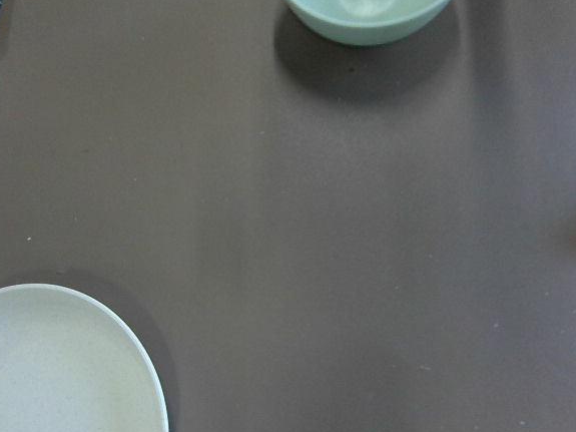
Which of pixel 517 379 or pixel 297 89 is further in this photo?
pixel 297 89

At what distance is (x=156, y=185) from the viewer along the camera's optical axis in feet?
1.112

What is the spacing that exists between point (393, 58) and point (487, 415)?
9.62 inches

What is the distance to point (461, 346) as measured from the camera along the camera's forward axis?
289 mm

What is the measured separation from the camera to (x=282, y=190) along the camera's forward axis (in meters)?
0.325

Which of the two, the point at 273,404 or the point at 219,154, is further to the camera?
the point at 219,154

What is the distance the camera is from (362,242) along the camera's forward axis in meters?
0.311

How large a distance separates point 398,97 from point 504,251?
0.126 m

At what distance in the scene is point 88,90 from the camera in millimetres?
364

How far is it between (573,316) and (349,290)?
0.136m

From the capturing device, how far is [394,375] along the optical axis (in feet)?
0.952

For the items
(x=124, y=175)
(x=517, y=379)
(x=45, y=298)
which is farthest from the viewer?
(x=124, y=175)

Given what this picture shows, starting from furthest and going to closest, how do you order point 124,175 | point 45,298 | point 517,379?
1. point 124,175
2. point 45,298
3. point 517,379

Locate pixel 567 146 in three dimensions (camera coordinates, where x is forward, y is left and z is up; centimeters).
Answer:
(30.6, -18.4, 4.5)

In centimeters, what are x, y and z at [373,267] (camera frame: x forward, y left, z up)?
(30.6, -5.6, -3.4)

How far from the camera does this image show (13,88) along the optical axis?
37.4 centimetres

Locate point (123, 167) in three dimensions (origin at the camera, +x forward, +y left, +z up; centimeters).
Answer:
(34.6, 12.3, 3.6)

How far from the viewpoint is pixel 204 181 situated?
335 millimetres

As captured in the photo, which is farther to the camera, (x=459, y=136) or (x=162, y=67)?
(x=162, y=67)

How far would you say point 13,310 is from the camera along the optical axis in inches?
12.44

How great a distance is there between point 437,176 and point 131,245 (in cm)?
21.9

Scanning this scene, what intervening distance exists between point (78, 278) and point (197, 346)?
103 mm

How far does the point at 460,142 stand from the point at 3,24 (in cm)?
38.4
